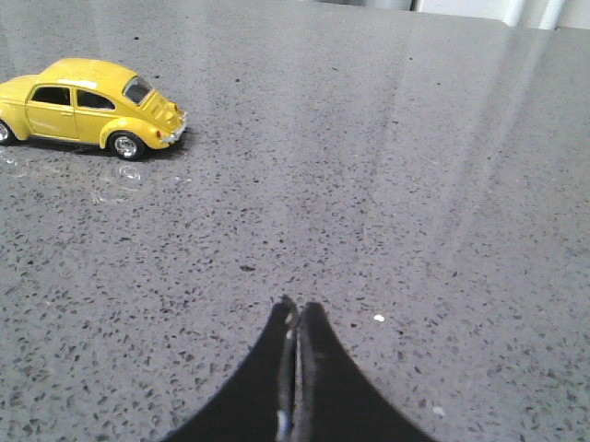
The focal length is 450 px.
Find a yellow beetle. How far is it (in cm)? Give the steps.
Pixel: (95, 101)
Endpoints: (88, 142), (98, 60)
Size in the image = √((98 − 88)² + (142 − 60)²) = 83 px
True size ≈ 4.6 cm
Distance = focal length × true size / size in the image = 450 × 4.6 / 83 = 24.9 cm
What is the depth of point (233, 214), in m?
0.22
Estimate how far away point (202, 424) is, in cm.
6.7
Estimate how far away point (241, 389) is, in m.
0.08
